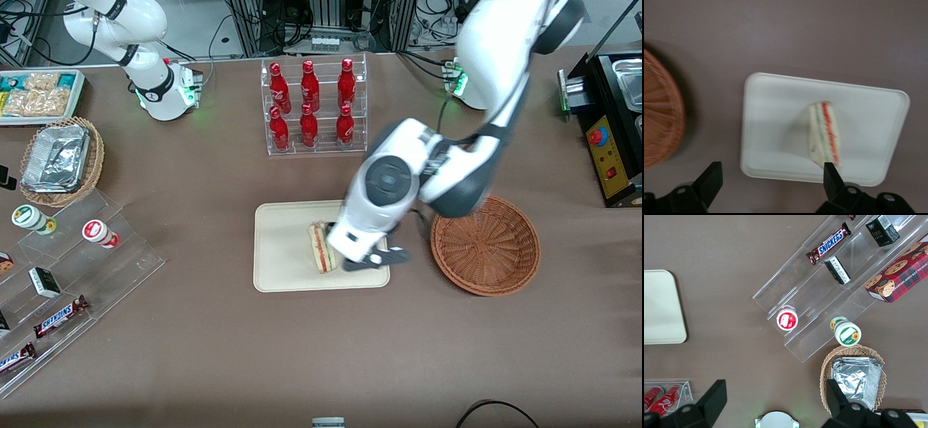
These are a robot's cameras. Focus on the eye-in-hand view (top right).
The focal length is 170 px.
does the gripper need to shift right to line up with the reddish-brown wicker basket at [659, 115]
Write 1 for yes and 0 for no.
0
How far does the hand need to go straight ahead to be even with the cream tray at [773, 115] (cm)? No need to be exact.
Approx. 24 centimeters
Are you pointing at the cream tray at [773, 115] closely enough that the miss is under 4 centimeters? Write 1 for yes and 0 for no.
1
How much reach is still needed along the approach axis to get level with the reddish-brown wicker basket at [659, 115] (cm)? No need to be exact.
Approx. 22 centimeters
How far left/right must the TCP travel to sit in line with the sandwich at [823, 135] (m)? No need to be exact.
Right 0.09 meters
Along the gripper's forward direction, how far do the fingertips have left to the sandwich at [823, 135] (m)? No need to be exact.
Approx. 0.18 meters
